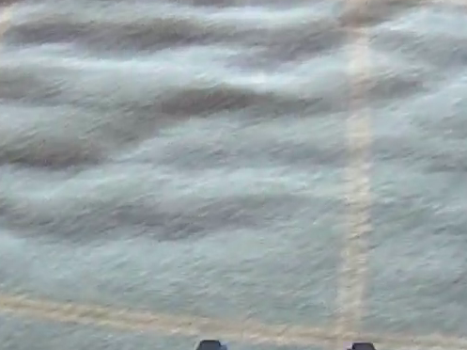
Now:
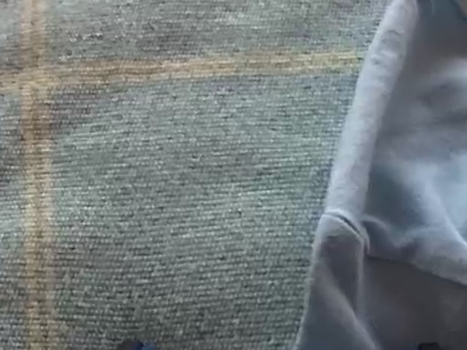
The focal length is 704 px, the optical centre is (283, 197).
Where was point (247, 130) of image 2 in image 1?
out of view
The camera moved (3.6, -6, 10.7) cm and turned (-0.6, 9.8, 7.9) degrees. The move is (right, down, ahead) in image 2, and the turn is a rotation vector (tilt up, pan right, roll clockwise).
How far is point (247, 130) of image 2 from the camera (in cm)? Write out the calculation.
Match in image 1: out of view, so can't triangulate
Depth: about 17.8 cm
